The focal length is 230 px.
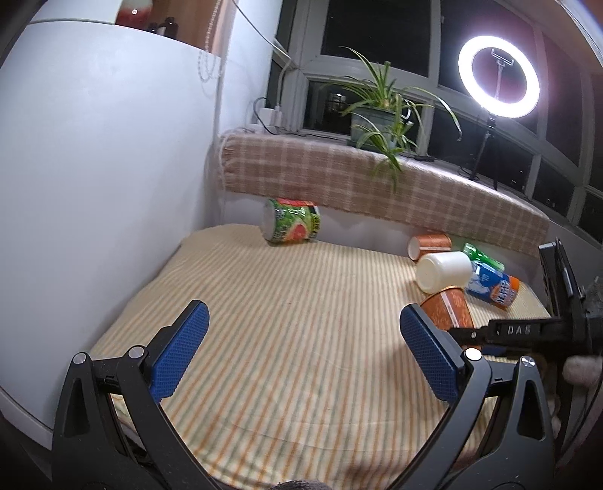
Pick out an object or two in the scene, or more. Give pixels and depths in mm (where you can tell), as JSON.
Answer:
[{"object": "blue-orange can", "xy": [493, 287], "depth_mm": 326}, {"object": "green can", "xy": [292, 225], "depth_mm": 427}, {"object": "cloth", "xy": [301, 302], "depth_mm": 314}, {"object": "white wall", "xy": [94, 169]}, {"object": "green packet", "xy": [484, 258]}, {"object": "white cup", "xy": [445, 271], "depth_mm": 326}]

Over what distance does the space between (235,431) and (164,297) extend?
0.202m

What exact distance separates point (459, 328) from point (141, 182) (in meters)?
0.475

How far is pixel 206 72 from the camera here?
14.36 inches

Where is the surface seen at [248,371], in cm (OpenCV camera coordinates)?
(-5.5, 13.8, 20.7)

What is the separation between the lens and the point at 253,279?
346mm

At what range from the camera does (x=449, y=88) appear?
856 mm

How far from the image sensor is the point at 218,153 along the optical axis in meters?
0.484

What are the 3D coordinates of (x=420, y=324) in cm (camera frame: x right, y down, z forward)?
(5.1, 3.7, 8.5)

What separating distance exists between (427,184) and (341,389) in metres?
0.424

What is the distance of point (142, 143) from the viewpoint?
0.279m

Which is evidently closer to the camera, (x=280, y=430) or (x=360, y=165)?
(x=280, y=430)

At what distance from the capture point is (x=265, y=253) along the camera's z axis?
413 millimetres

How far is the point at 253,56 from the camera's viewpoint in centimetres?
50.4

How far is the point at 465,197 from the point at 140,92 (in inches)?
25.83

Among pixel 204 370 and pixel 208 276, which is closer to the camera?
pixel 204 370

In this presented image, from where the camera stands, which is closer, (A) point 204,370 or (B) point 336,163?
(A) point 204,370

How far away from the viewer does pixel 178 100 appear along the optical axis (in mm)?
325
